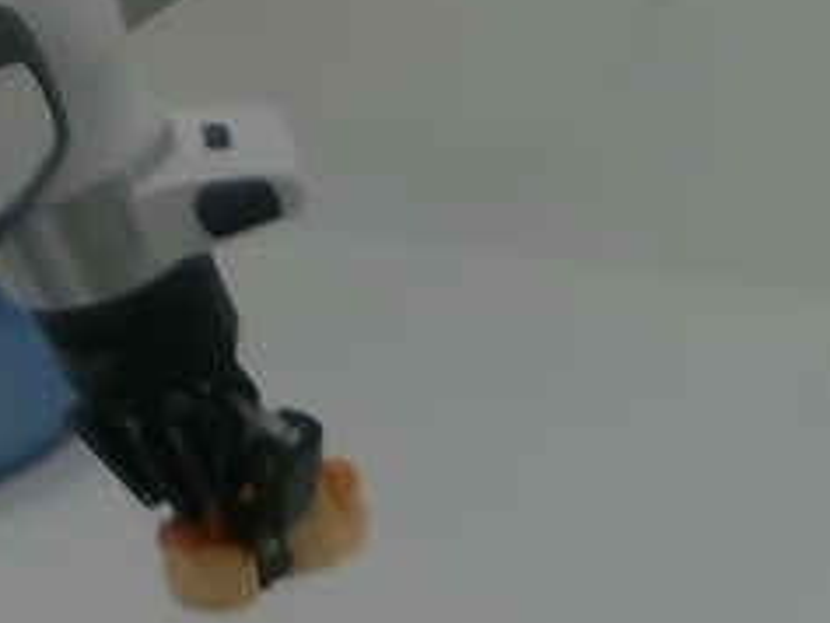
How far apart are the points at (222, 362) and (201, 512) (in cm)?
10.2
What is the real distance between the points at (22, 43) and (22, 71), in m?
0.012
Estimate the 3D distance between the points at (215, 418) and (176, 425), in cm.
1.8
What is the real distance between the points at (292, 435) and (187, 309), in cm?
6.9
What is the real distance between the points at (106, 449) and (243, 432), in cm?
8.0
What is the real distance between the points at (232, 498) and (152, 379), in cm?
8.0
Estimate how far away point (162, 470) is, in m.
0.925
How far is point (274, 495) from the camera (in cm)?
90.2
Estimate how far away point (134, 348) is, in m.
0.853
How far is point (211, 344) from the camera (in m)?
0.874
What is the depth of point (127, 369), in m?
0.858
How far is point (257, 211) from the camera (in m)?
0.841
